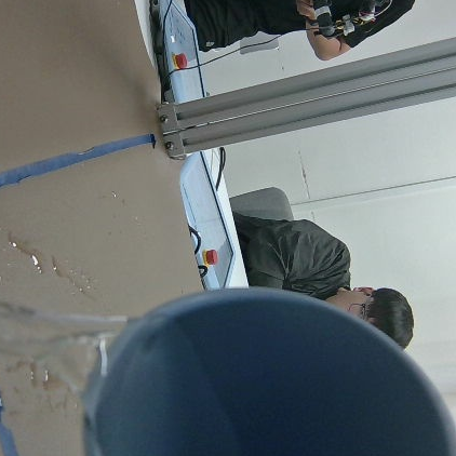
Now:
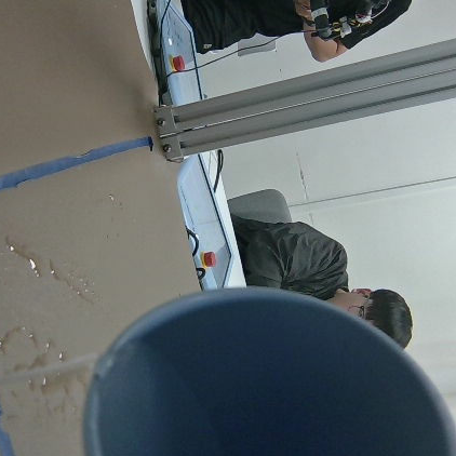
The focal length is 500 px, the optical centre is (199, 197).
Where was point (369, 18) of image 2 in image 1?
[372, 16]
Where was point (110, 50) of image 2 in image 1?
[113, 47]
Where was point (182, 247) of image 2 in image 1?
[184, 246]
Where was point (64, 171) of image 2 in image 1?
[66, 167]
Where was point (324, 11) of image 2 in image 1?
[327, 9]
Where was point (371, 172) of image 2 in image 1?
[372, 171]
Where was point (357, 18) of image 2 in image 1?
[360, 16]
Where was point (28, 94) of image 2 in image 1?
[31, 90]
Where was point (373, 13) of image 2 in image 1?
[376, 11]
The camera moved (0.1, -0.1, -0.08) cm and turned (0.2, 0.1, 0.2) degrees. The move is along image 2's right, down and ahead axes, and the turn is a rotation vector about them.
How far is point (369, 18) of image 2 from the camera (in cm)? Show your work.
Match in image 1: (372, 16)
Lens distortion: small
Without the rotation = (372, 16) rotated by (-0.2, -0.1, -0.2) degrees = (370, 17)
Shift in x = 370 - 369 = 1 px, too small to triangulate
Depth by eye ~ 127.2 cm
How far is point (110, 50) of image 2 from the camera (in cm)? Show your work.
Match in image 1: (113, 47)
Lens distortion: small
Without the rotation = (113, 47) rotated by (-0.2, -0.1, -0.2) degrees = (112, 49)
Shift in x = 112 - 110 = 2 px, too small to triangulate
Depth by eye ~ 53.3 cm
